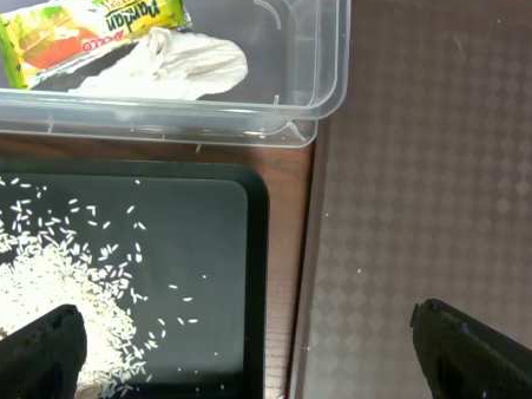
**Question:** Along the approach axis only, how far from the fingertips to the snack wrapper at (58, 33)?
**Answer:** Estimated 9 inches.

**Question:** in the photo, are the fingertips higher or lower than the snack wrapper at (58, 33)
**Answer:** The fingertips are lower in the photo.

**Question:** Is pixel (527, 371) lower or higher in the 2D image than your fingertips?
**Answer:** Pixel (527, 371) is lower in the 2D image.

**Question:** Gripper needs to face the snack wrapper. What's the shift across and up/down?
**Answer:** 5 inches left and 2 inches up, roughly.

